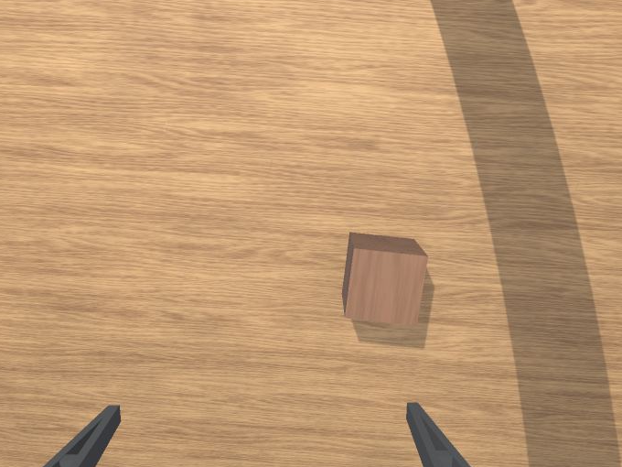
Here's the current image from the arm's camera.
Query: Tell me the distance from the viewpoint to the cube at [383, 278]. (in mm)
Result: The depth is 420 mm.
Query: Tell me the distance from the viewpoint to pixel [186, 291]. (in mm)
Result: The depth is 495 mm.
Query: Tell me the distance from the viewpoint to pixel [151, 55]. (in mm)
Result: The depth is 445 mm.
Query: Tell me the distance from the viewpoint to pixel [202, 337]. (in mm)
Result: The depth is 505 mm.
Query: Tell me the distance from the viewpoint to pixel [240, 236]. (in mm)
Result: The depth is 481 mm.
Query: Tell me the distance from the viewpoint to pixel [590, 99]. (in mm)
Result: The depth is 445 mm.
